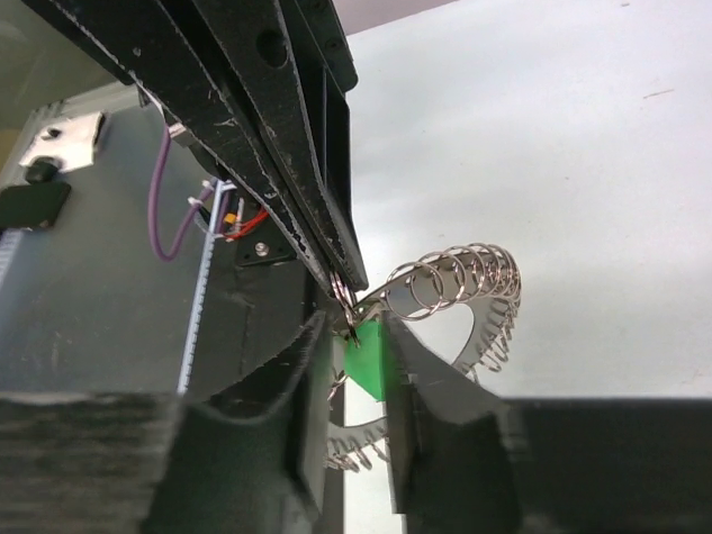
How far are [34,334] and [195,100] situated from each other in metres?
0.554

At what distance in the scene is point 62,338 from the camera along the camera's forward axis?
0.513m

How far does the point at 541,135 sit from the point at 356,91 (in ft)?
0.778

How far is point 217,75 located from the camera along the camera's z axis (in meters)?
0.119

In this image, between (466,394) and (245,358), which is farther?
(245,358)

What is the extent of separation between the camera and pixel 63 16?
11.4 cm

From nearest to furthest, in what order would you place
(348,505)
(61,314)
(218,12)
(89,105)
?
(218,12) → (348,505) → (61,314) → (89,105)

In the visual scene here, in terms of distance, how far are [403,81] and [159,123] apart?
0.379 m

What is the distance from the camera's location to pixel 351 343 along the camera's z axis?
148mm

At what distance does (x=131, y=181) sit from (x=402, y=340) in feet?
2.030

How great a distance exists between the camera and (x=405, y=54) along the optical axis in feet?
1.812

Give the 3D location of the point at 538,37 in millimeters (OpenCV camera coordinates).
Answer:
(205, -258, 490)

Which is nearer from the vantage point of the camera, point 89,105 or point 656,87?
point 656,87

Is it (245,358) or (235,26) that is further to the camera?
(245,358)

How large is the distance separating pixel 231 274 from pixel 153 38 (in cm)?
37.7

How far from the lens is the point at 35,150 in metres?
0.731

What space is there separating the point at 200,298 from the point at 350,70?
356mm

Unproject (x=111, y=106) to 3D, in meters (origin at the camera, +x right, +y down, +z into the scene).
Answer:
(-0.412, -0.271, 0.739)

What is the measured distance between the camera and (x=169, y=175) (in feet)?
1.949

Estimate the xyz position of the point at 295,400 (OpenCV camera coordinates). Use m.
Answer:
(-0.011, 0.023, 0.077)

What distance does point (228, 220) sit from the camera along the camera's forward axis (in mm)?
508

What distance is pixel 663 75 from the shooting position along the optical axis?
0.413 metres

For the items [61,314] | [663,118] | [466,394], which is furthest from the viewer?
[61,314]
